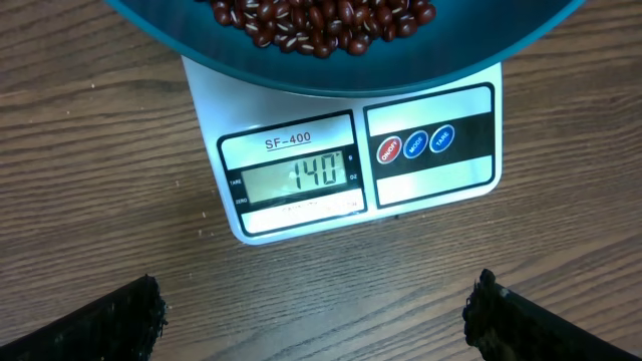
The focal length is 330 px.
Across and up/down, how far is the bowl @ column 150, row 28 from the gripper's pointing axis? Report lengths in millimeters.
Left by 39 millimeters; up by 71 millimeters

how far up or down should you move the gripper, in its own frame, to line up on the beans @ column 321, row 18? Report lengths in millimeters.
Up by 74 millimeters

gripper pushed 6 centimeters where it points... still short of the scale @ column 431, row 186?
Yep

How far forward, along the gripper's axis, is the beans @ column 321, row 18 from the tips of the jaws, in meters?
~0.07 meters

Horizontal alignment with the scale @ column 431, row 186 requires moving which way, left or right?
Right

